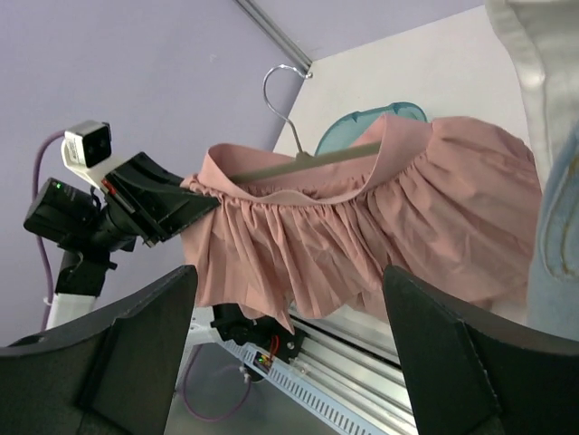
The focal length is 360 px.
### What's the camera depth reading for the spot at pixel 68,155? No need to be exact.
About 15 in

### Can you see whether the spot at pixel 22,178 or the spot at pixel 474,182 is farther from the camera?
The spot at pixel 22,178

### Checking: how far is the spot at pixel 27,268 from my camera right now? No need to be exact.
About 29 in

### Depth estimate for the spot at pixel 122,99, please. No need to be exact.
About 32 in

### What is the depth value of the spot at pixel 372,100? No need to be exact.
About 34 in

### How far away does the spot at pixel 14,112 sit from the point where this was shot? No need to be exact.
About 27 in

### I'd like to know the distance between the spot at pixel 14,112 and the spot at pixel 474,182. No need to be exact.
About 32 in

